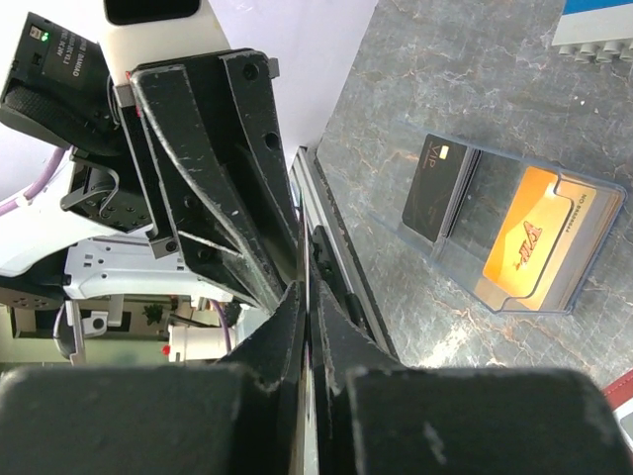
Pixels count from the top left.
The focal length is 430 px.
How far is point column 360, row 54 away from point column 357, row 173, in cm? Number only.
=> 18.3
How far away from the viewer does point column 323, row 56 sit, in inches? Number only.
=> 27.8
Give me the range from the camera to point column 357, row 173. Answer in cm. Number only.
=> 59.3
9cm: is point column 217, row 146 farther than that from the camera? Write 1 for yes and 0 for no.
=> 1
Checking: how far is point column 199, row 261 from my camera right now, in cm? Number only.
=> 21.9
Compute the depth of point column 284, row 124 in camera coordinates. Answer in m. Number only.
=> 0.777
